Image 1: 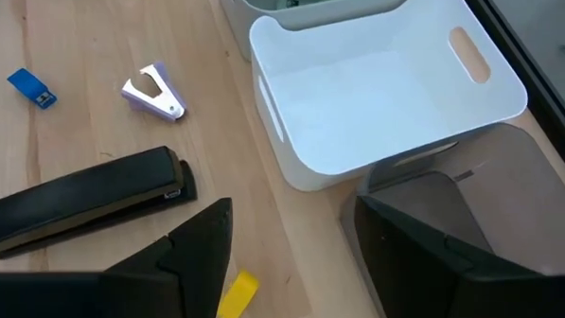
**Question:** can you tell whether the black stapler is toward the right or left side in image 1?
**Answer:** left

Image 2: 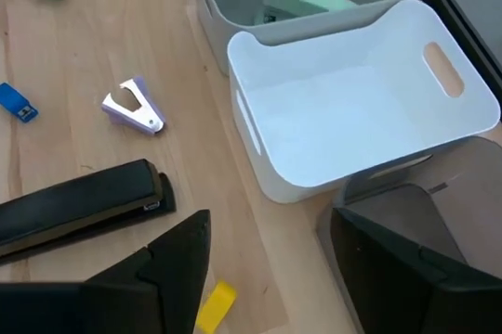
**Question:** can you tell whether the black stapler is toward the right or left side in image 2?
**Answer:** left

